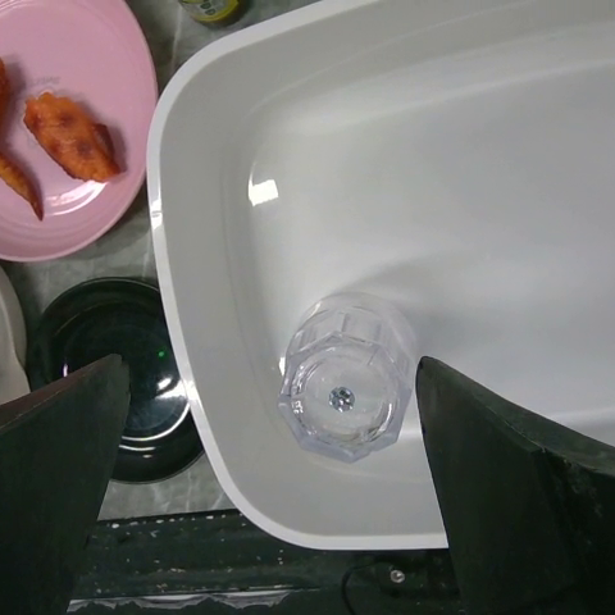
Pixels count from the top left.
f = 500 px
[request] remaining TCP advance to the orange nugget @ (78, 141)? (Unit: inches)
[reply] 8.2 inches
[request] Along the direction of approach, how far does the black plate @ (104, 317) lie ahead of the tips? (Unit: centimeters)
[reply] 13.8 centimeters
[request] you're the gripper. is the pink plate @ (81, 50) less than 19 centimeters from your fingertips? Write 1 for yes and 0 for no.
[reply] 0
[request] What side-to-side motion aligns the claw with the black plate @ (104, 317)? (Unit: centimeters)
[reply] left 12.7 centimeters
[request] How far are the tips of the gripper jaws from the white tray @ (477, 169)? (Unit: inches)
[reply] 8.6 inches
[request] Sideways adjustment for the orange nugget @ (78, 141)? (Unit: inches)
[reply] left 5.3 inches
